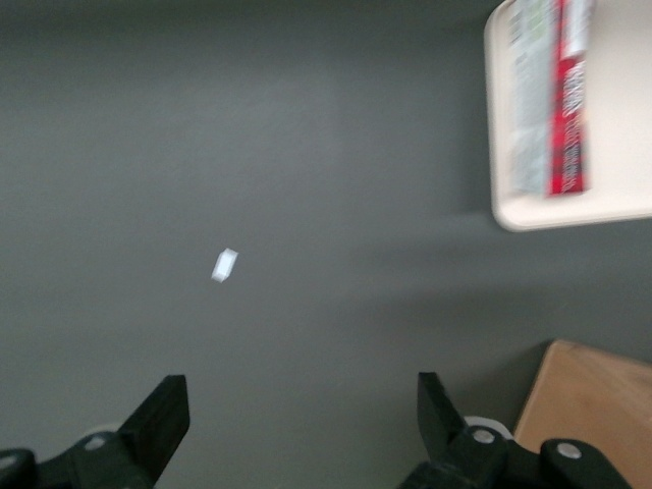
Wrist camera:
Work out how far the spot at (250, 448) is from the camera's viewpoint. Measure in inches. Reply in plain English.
The spot at (250, 448) is at a depth of 22.6 in.

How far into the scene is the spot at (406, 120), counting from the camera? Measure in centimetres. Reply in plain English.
Looking through the camera, the spot at (406, 120) is about 47.5 cm away.

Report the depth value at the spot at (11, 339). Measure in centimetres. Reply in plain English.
The z-distance from the camera to the spot at (11, 339) is 57.0 cm.

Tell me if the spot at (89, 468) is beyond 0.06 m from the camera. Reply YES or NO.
YES

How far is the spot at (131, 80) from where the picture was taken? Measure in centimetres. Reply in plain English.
The range from the camera to the spot at (131, 80) is 48.9 cm.

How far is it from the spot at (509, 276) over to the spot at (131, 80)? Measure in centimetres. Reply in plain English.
As the crow flies, the spot at (509, 276) to the spot at (131, 80) is 53.4 cm.

